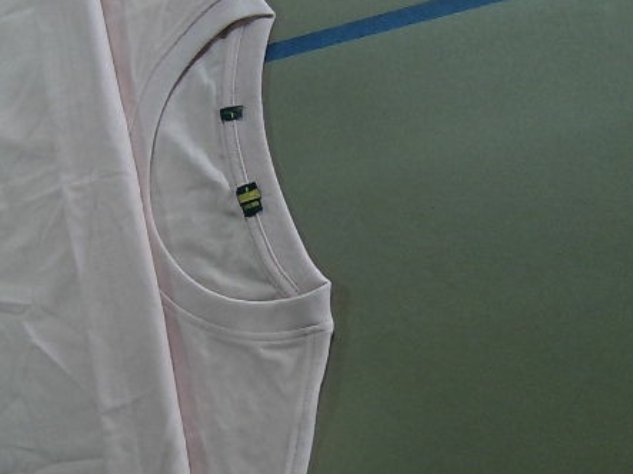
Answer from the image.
(1) Give me the depth of the spot at (399, 391).
1: 56.8 cm
2: 32.1 cm
Solution: 2
(2) what is distance of the spot at (605, 240) to the camera
1: 30.8 cm
2: 63.4 cm
3: 14.9 cm
Solution: 1
(3) What is the depth value of the spot at (595, 340)?
1: 80.5 cm
2: 30.2 cm
3: 49.3 cm
4: 18.5 cm
Solution: 2
(4) I'd like the distance from the camera to the spot at (175, 124).
1: 21.3 cm
2: 37.4 cm
3: 65.7 cm
4: 115.2 cm
Solution: 2
(5) Find the depth of the spot at (137, 47).
1: 38.8 cm
2: 64.9 cm
Solution: 1
